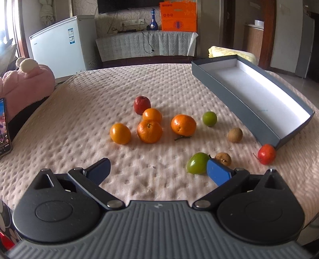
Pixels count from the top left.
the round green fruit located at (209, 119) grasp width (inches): 1.1
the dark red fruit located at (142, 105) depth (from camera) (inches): 10.9
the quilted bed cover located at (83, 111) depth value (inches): 12.4
